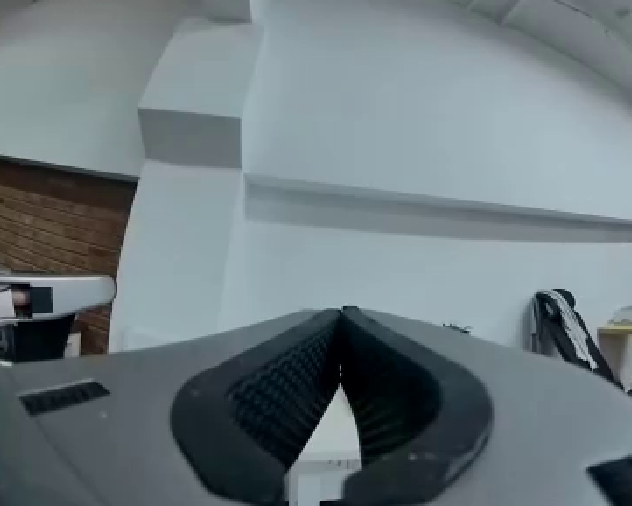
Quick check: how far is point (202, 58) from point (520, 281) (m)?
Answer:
1.838 m
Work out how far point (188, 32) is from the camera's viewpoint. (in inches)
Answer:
It's 31.9 in away.
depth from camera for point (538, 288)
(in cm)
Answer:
Approximately 122.0 cm.
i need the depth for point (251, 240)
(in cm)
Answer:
Estimated at 110.6 cm.
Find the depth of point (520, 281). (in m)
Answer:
Approximately 1.211 m.
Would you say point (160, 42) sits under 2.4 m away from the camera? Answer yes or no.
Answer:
Yes.
